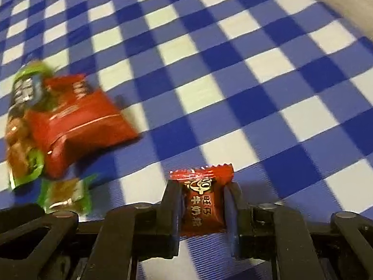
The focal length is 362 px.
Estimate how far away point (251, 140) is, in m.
0.215
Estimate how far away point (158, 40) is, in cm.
30.1
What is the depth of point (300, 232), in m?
0.080
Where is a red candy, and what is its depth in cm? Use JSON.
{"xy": [202, 202], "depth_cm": 13.5}
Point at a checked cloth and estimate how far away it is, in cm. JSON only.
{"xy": [252, 40], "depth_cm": 27.4}
